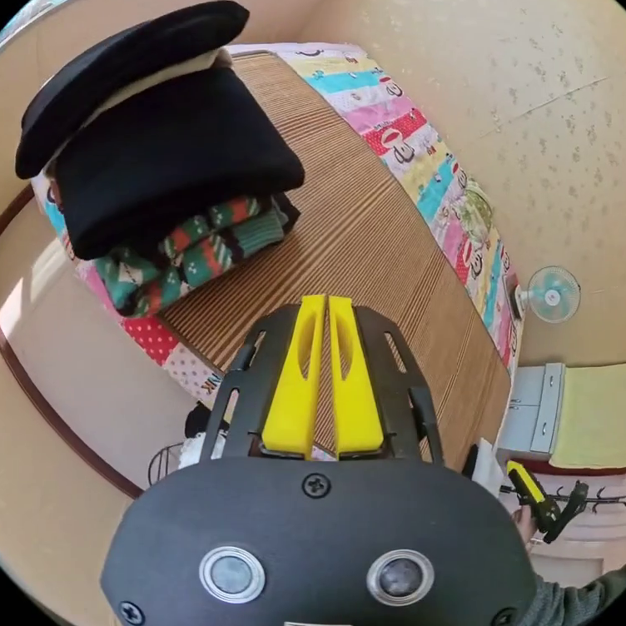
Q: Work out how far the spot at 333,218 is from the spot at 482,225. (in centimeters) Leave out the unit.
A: 104
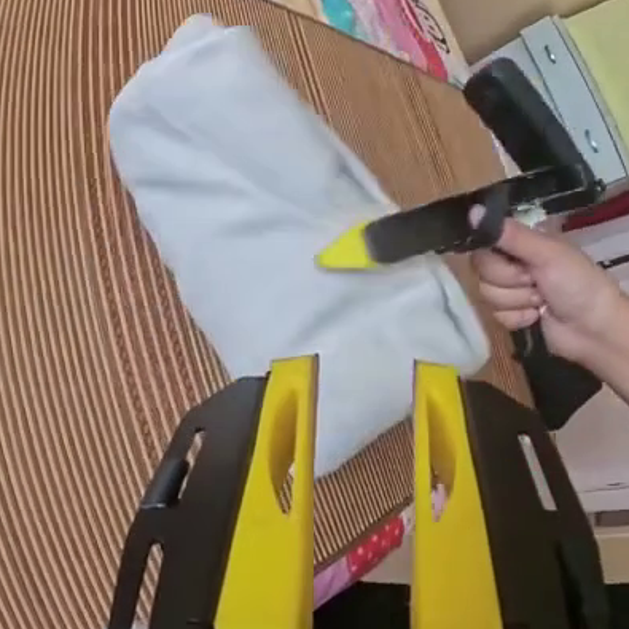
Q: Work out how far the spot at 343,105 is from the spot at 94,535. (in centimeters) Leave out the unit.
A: 71
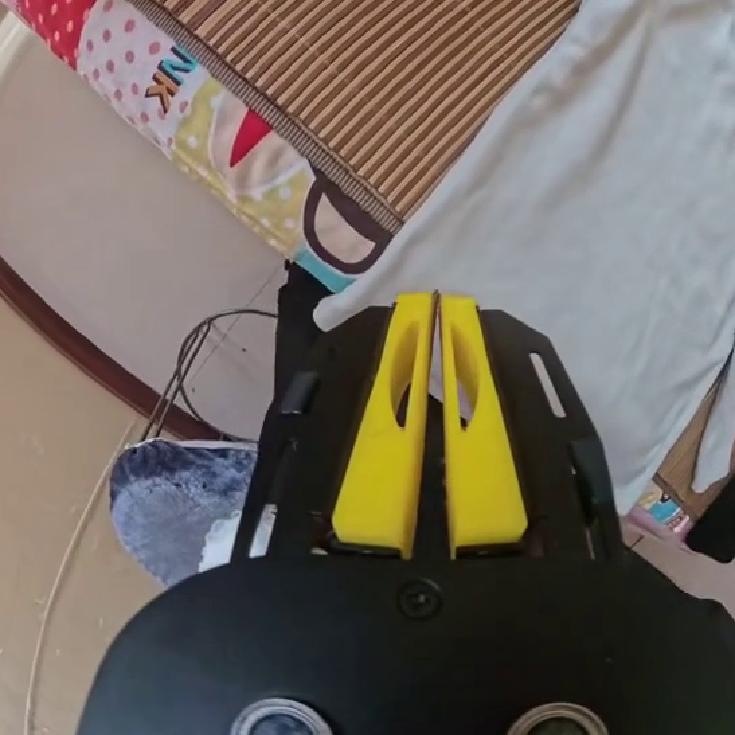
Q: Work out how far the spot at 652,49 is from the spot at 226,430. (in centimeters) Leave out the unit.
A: 135
